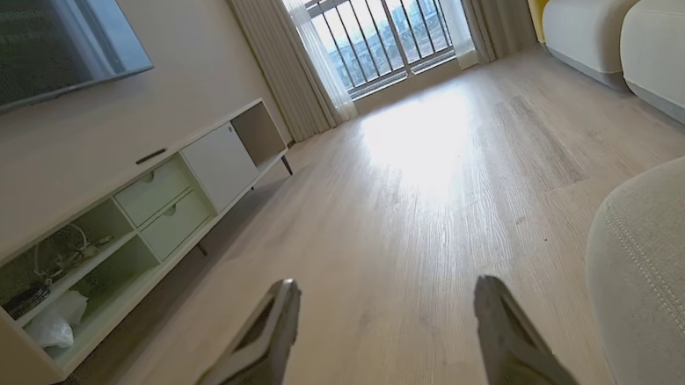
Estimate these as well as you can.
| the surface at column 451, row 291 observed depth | 1.01 m |
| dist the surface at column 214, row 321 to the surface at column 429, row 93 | 2.42 m |
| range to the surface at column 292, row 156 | 3.44 m |
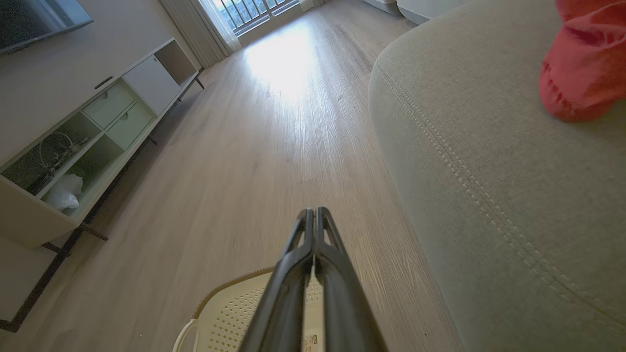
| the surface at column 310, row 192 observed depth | 0.77 m |
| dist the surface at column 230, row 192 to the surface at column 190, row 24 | 3.12 m |
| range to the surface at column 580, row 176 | 0.14 m |
